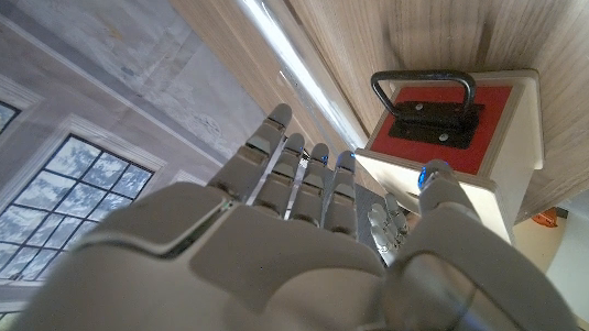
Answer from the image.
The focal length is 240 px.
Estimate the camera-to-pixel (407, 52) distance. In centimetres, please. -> Approx. 25.4 cm.
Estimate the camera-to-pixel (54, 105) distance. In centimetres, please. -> Approx. 45.6 cm.
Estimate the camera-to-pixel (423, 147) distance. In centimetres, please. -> Approx. 23.2 cm.
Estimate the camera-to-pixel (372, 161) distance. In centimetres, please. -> Approx. 26.8 cm.
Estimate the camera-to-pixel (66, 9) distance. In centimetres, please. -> Approx. 42.8 cm.
